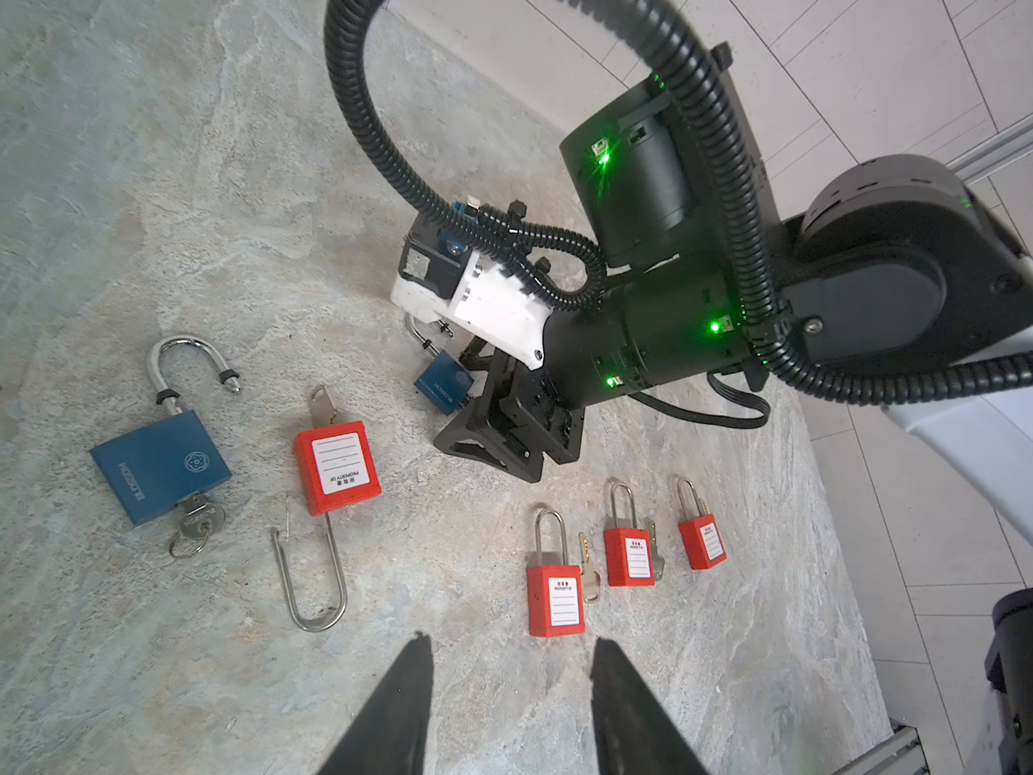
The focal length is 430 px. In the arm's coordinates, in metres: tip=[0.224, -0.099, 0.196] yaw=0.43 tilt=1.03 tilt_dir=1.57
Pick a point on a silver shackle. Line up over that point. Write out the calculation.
Silver shackle: pixel (168, 396)
Where the gripper would land: (303, 640)
Gap right in the image ≈ -0.089 m
Gap up in the image ≈ 0.110 m
Image right, in the arm's axes = (cos(yaw), sin(yaw)) = (cos(0.43), sin(0.43)) = (0.909, 0.417)
Image up, in the arm's axes = (-sin(yaw), cos(yaw)) = (-0.417, 0.909)
Move = gap right × image right + gap up × image up = -0.089 × (0.909, 0.417) + 0.110 × (-0.417, 0.909) = (-0.127, 0.063) m
New position = tip + move = (0.224, -0.099) + (-0.127, 0.063) = (0.097, -0.036) m
Length of the move = √((-0.127)² + 0.063²) = 0.142 m
Lined up already (within 0.02 m)? 0.142 ≥ 0.02, so no
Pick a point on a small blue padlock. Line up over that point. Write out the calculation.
Small blue padlock: pixel (164, 464)
Where the gripper would land: (303, 640)
Gap right in the image ≈ -0.082 m
Gap up in the image ≈ 0.076 m
Image right, in the arm's axes = (cos(yaw), sin(yaw)) = (cos(0.43), sin(0.43)) = (0.909, 0.417)
Image up, in the arm's axes = (-sin(yaw), cos(yaw)) = (-0.417, 0.909)
Move = gap right × image right + gap up × image up = -0.082 × (0.909, 0.417) + 0.076 × (-0.417, 0.909) = (-0.106, 0.035) m
New position = tip + move = (0.224, -0.099) + (-0.106, 0.035) = (0.118, -0.064) m
Length of the move = √((-0.106)² + 0.035²) = 0.112 m
Lined up already (within 0.02 m)? 0.112 ≥ 0.02, so no
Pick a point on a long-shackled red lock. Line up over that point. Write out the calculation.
Long-shackled red lock: pixel (702, 539)
Where the gripper would land: (303, 640)
Gap right in the image ≈ 0.362 m
Gap up in the image ≈ 0.078 m
Image right, in the arm's axes = (cos(yaw), sin(yaw)) = (cos(0.43), sin(0.43)) = (0.909, 0.417)
Image up, in the arm's axes = (-sin(yaw), cos(yaw)) = (-0.417, 0.909)
Move = gap right × image right + gap up × image up = 0.362 × (0.909, 0.417) + 0.078 × (-0.417, 0.909) = (0.297, 0.222) m
New position = tip + move = (0.224, -0.099) + (0.297, 0.222) = (0.521, 0.123) m
Length of the move = √(0.297² + 0.222²) = 0.371 m
Lined up already (within 0.02 m)? 0.371 ≥ 0.02, so no
